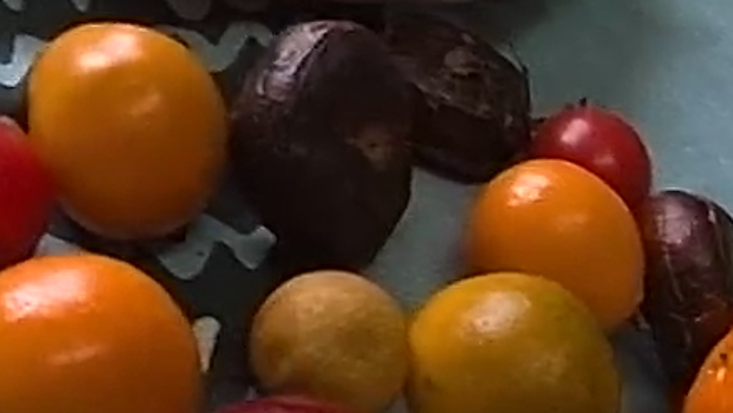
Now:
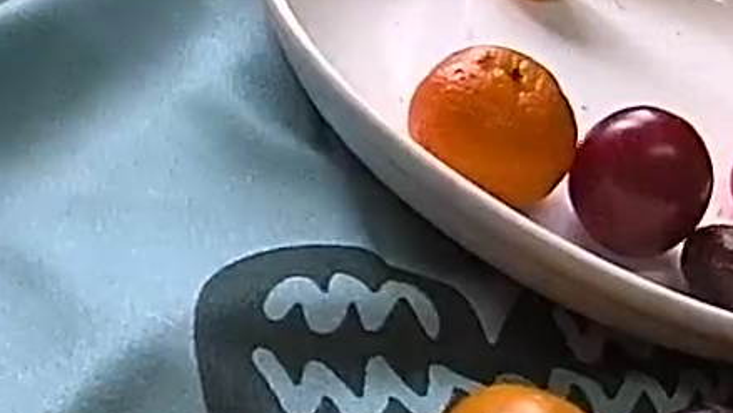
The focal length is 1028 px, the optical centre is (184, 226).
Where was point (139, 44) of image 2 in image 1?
out of view
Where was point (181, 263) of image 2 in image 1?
out of view
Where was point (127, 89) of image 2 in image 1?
out of view
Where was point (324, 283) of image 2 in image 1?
out of view
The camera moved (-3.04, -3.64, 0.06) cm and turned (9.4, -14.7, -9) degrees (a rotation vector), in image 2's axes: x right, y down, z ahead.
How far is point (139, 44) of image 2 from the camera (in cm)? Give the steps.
Match in image 1: out of view, so can't triangulate
Depth by eye ≈ 28.9 cm
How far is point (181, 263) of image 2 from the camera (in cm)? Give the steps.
Match in image 1: out of view, so can't triangulate
Depth by eye ≈ 23.1 cm
